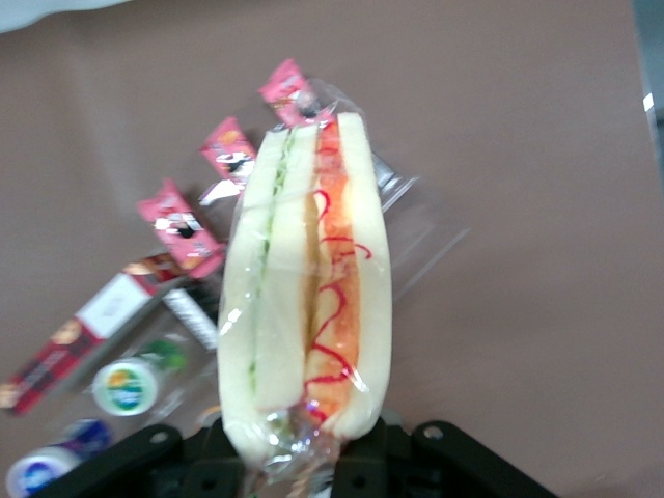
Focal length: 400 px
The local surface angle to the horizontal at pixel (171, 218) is 0 deg.
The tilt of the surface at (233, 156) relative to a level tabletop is 4 deg.
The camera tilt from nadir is 4 deg.
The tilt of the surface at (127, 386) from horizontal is 1 deg.
